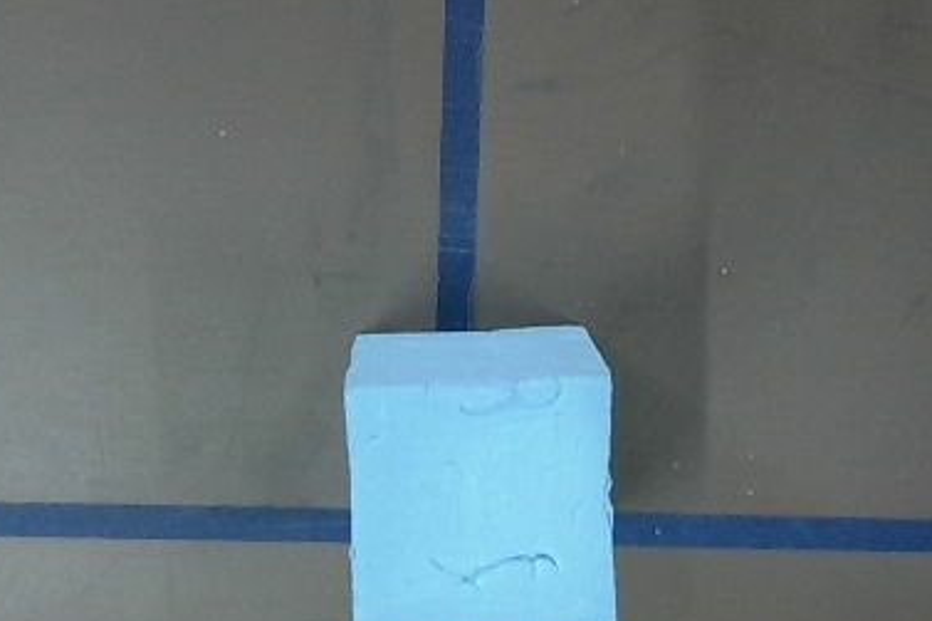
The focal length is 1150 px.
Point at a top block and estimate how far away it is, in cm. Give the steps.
Position in the image: (475, 429)
Edges: (351, 489), (608, 480)
Span in pixels = √((608 - 351)² + (489 - 480)²) = 257 px
Physical span ≈ 5.7 cm
Distance = focal length · physical span / span in pixels = 1150 · 5.7 / 257 = 25.5 cm
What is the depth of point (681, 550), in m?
0.321
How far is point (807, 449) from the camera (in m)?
0.316
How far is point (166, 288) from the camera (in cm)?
30.0
